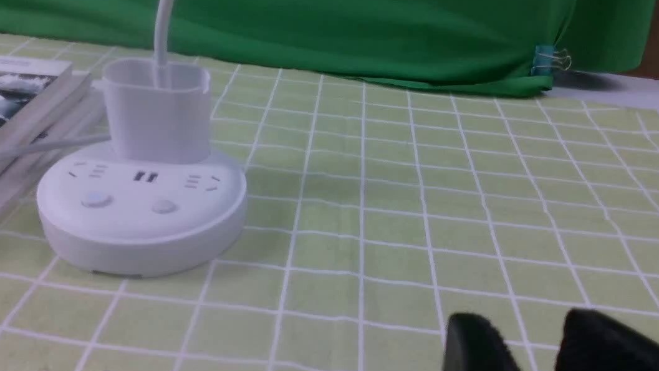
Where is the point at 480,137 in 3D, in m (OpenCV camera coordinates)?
(0.149, -0.047, 0.565)

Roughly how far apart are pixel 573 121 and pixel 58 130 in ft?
1.666

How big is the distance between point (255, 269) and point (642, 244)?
11.63 inches

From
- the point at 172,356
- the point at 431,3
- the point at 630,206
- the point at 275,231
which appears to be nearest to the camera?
the point at 172,356

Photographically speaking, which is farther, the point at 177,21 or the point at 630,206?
the point at 177,21

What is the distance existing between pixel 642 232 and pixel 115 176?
1.306 ft

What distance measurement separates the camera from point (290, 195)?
1.446 feet

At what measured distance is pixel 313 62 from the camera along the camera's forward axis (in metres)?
0.665

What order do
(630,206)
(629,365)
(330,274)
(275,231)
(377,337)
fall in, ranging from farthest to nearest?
(630,206) → (275,231) → (330,274) → (377,337) → (629,365)

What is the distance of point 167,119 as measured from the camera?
1.255 feet

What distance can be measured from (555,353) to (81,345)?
266 mm

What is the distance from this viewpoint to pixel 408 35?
2.121 feet

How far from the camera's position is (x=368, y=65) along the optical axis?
66.3cm

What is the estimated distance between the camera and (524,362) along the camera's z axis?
322 millimetres

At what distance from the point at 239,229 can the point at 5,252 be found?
14.5cm

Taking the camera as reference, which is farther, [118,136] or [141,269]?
[118,136]

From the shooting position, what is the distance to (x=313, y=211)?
425 mm

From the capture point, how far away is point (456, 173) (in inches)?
19.64

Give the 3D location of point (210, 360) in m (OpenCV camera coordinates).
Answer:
(-0.064, 0.093, 0.298)

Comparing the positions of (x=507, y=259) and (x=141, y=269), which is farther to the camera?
(x=507, y=259)

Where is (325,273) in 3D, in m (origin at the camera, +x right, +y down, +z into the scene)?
(-0.003, 0.058, 0.367)

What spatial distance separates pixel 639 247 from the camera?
0.432 meters
